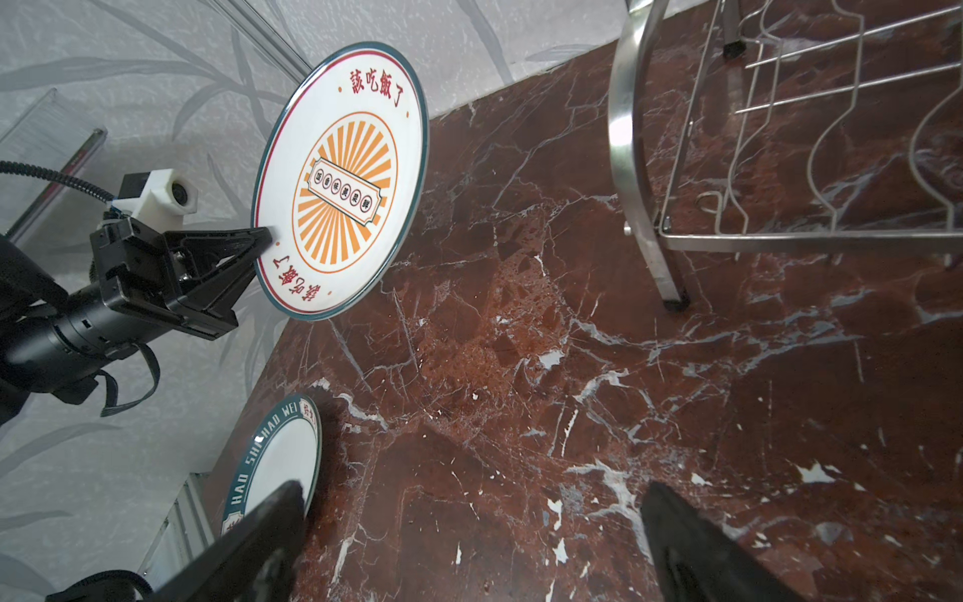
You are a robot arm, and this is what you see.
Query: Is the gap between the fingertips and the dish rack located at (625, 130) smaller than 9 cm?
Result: No.
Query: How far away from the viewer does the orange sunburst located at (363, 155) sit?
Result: The depth is 25.8 cm.
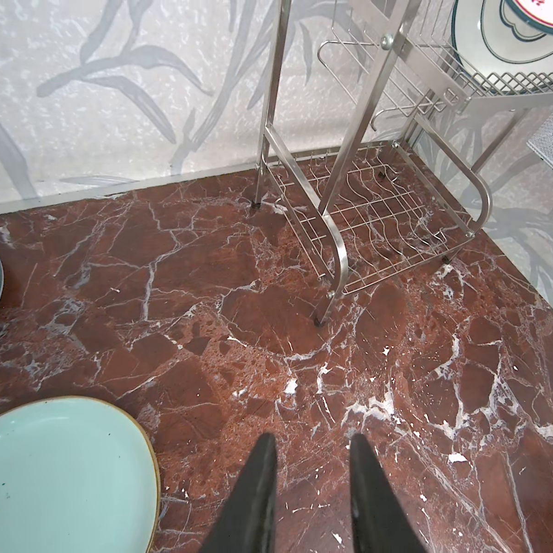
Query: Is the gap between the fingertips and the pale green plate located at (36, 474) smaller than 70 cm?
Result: Yes.
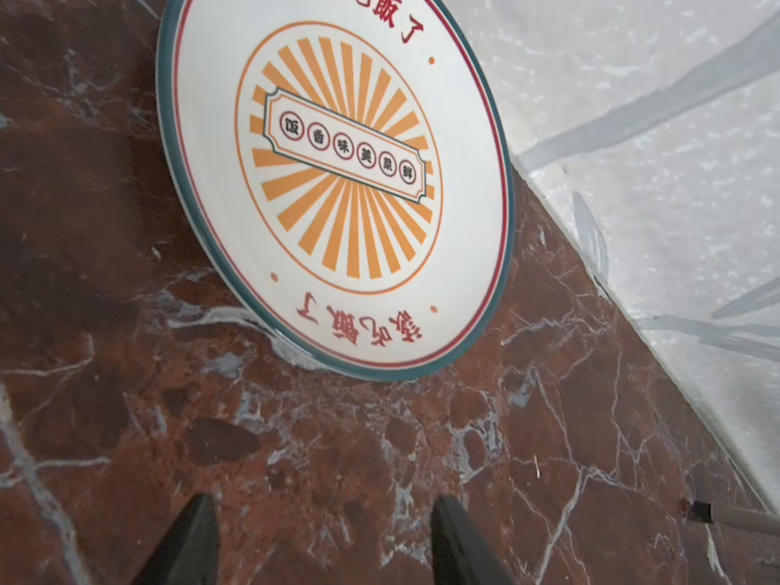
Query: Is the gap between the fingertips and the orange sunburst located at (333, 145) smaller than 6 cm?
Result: No.
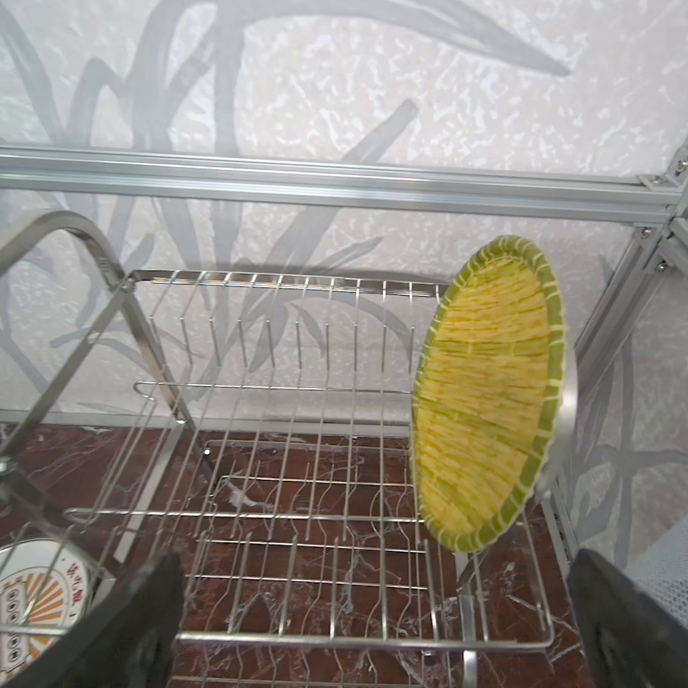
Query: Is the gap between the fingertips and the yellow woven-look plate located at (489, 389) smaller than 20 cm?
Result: Yes.
